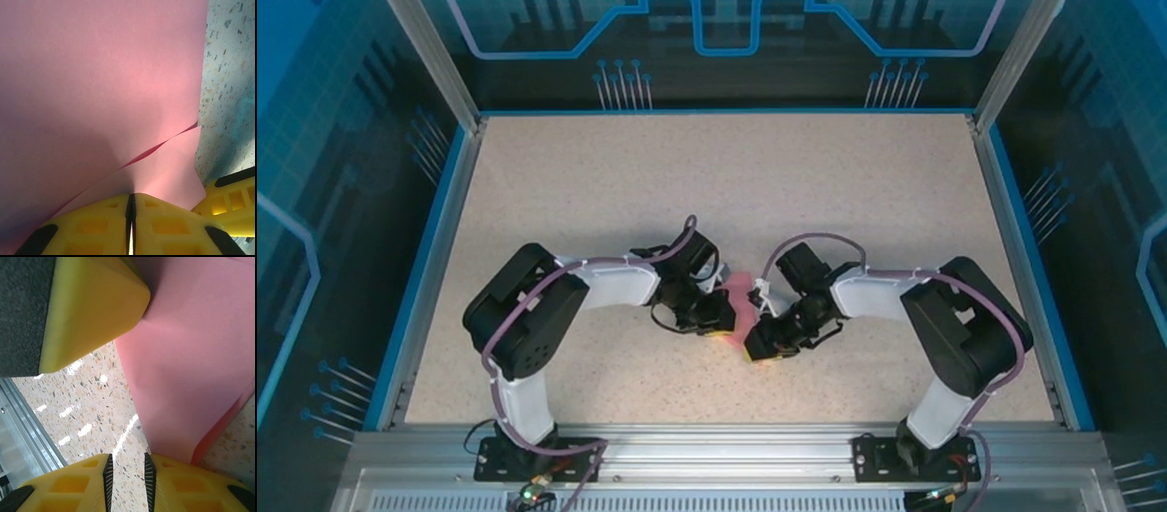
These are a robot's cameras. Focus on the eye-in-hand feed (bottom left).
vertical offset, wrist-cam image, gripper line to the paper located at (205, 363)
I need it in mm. Up by 50 mm.
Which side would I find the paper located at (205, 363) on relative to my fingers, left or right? Right.
